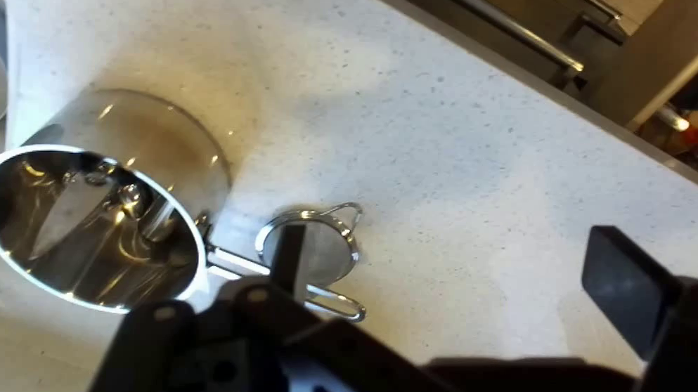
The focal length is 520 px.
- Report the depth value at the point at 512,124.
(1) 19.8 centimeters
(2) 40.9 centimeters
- (2)
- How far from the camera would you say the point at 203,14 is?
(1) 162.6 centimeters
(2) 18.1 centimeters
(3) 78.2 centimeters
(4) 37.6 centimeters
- (4)
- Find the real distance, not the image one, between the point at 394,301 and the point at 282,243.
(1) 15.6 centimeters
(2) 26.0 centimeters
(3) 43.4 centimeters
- (3)
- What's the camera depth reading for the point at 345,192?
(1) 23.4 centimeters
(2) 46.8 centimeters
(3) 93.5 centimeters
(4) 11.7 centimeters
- (2)
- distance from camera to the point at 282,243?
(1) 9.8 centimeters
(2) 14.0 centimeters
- (2)
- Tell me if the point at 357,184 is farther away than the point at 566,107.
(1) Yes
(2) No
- (1)
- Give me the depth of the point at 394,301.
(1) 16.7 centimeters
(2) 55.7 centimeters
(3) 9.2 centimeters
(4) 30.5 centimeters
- (2)
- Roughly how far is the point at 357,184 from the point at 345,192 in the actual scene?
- 1.4 centimeters.
